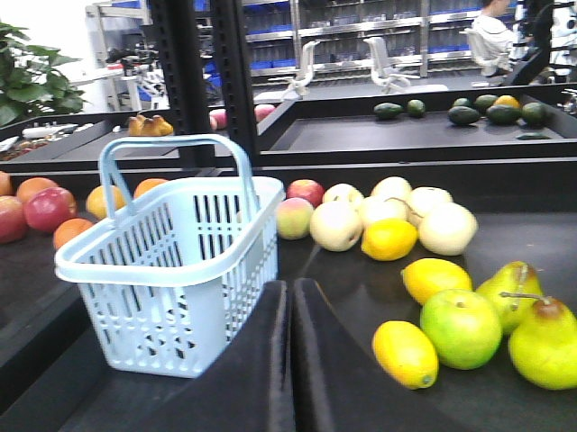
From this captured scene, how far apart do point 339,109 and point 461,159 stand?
0.806m

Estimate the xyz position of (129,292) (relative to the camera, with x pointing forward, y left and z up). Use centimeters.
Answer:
(45.9, 16.0, -9.2)

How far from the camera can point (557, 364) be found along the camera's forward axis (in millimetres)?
413

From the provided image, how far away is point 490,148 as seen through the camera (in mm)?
965

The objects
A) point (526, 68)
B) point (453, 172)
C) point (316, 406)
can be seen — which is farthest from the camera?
point (526, 68)

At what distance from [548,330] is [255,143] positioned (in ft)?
2.461

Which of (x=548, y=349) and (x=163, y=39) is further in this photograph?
(x=163, y=39)

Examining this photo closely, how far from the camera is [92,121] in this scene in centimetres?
195.8

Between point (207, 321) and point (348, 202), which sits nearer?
point (207, 321)

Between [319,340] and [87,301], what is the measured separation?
45.7 centimetres

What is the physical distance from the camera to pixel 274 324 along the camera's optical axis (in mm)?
91

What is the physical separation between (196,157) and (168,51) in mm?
242

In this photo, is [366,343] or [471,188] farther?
[471,188]

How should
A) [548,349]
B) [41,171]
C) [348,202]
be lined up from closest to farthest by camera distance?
[548,349] < [348,202] < [41,171]

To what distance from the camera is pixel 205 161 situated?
108.0cm

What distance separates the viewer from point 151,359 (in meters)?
0.491

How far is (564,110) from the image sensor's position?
4.449ft

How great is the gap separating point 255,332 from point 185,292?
1.194 feet

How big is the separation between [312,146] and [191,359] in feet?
3.141

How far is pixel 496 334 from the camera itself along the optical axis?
1.465ft

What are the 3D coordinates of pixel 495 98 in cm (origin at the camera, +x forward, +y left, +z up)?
(149.0, -69.7, 34.8)

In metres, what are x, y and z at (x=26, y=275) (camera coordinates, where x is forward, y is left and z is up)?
(0.774, 0.445, -0.126)

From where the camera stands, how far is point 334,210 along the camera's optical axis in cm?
72.3
